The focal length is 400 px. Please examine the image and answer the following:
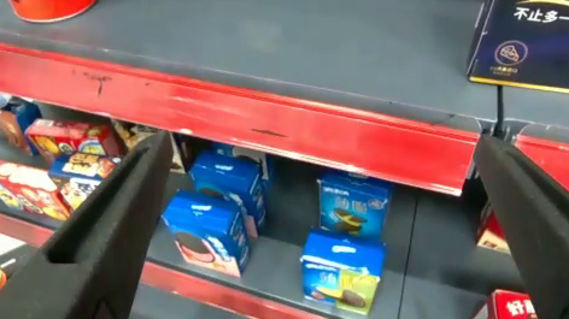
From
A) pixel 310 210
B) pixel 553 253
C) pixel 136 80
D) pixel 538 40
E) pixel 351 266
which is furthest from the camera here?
pixel 310 210

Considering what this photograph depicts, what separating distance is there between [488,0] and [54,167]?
563 millimetres

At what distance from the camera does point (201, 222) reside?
1.695ft

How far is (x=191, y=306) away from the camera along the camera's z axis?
72.3 cm

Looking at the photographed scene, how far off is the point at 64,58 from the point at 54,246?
265mm

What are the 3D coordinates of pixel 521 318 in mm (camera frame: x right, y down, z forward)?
(263, 177, 435)

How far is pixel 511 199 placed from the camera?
100 millimetres

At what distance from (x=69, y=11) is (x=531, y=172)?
0.347 meters

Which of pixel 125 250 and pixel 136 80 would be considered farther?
pixel 136 80

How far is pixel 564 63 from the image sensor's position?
0.212 metres

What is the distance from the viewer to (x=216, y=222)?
20.24 inches

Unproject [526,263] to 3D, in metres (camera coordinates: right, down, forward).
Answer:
(0.059, 0.025, 0.095)

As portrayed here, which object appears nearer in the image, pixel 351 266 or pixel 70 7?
pixel 70 7

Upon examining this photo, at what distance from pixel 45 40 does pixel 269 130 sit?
188 mm

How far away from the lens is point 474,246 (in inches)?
23.71

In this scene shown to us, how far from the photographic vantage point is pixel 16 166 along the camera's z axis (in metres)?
0.621

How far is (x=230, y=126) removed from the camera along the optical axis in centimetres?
27.8

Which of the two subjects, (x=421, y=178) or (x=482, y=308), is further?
(x=482, y=308)

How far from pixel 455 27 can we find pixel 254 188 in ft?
1.160

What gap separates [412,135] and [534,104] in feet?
0.227

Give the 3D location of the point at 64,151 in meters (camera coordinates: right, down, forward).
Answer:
(-0.385, -0.015, 0.711)

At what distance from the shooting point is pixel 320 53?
0.896ft

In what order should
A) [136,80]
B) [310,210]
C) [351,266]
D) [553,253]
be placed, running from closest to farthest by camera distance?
[553,253] → [136,80] → [351,266] → [310,210]
